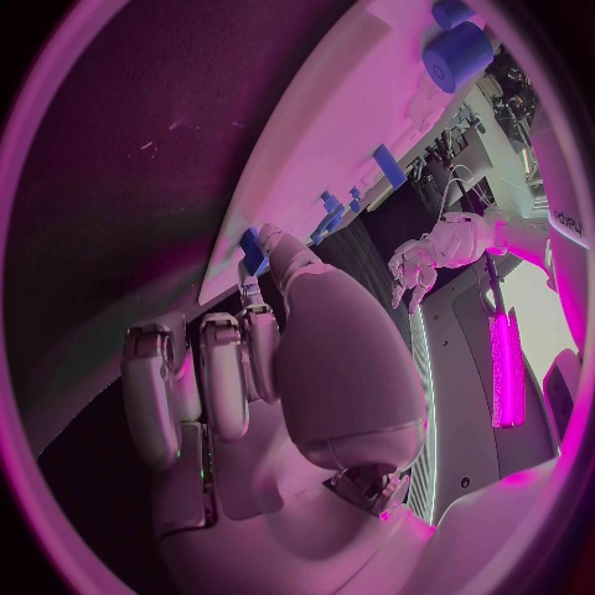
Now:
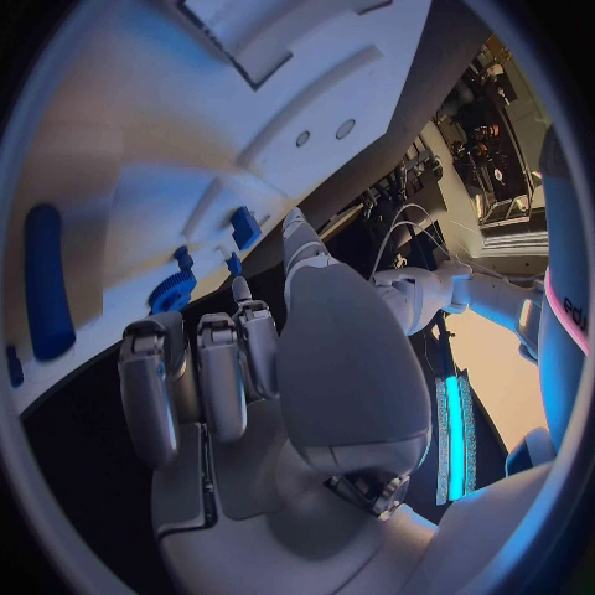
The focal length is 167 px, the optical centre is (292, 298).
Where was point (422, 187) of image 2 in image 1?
[467, 145]
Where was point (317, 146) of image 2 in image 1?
[414, 140]
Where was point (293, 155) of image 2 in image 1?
[406, 145]
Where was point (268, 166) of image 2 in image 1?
[398, 150]
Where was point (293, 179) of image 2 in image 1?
[399, 155]
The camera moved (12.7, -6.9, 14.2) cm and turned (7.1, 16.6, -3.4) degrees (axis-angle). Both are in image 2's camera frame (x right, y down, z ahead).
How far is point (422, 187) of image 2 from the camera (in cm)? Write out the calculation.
Match in image 1: (467, 145)
Lens distortion: too large to triangulate
Estimated depth ≈ 102.3 cm
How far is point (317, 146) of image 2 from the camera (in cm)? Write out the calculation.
Match in image 1: (414, 140)
Lens distortion: too large to triangulate
Estimated depth ≈ 12.1 cm
